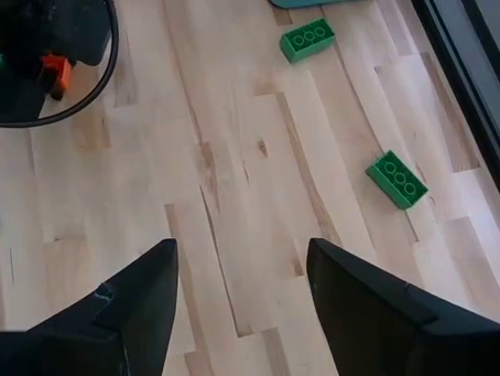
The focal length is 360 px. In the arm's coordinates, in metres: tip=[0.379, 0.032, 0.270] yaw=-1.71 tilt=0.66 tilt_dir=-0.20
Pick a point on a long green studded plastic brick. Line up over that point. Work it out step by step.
Long green studded plastic brick: pixel (305, 40)
Where the gripper would land: (216, 290)
Gap right in the picture ≈ 0.112 m
Gap up in the picture ≈ 0.303 m
Picture right, in the arm's axes = (cos(yaw), sin(yaw)) = (cos(-1.71), sin(-1.71)) = (-0.139, -0.990)
Picture up, in the arm's axes = (-sin(yaw), cos(yaw)) = (0.990, -0.139)
Move = gap right × picture right + gap up × picture up = 0.112 × (-0.139, -0.990) + 0.303 × (0.990, -0.139) = (0.284, -0.153) m
New position = tip + move = (0.379, 0.032) + (0.284, -0.153) = (0.663, -0.121) m
Length of the move = √(0.284² + (-0.153)²) = 0.323 m
Already lined up (within 0.02 m)? 0.323 ≥ 0.02, so no
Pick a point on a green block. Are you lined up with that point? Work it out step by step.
Green block: pixel (389, 172)
Where the gripper would land: (216, 290)
Gap right in the picture ≈ 0.199 m
Gap up in the picture ≈ 0.130 m
Picture right, in the arm's axes = (cos(yaw), sin(yaw)) = (cos(-1.71), sin(-1.71)) = (-0.139, -0.990)
Picture up, in the arm's axes = (-sin(yaw), cos(yaw)) = (0.990, -0.139)
Move = gap right × picture right + gap up × picture up = 0.199 × (-0.139, -0.990) + 0.130 × (0.990, -0.139) = (0.101, -0.215) m
New position = tip + move = (0.379, 0.032) + (0.101, -0.215) = (0.480, -0.183) m
Length of the move = √(0.101² + (-0.215)²) = 0.238 m
Lined up (within 0.02 m)? 0.238 ≥ 0.02, so no
